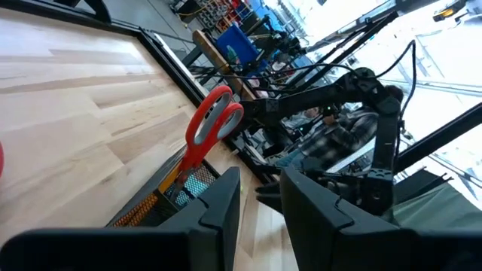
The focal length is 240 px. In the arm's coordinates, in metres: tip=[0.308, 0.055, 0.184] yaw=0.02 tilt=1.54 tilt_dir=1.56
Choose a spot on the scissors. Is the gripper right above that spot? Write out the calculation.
Scissors: at (223, 120)
Where the gripper would land: below the picture
Gap right in the picture ~ -0.003 m
Gap up in the picture ~ 0.156 m
Picture right, in the arm's axes = (cos(yaw), sin(yaw)) = (cos(0.02), sin(0.02)) = (1.000, 0.020)
Picture up, in the arm's axes = (-sin(yaw), cos(yaw)) = (-0.020, 1.000)
Move = gap right * picture right + gap up * picture up = -0.003 * (1.000, 0.020) + 0.156 * (-0.020, 1.000) = (-0.006, 0.156) m
New position = tip + move = (0.308, 0.055) + (-0.006, 0.156) = (0.302, 0.211) m
Distance to move = sqrt((-0.006)**2 + 0.156**2) = 0.156 m
Lined up (within 0.02 m)? 0.156 >= 0.02, so no
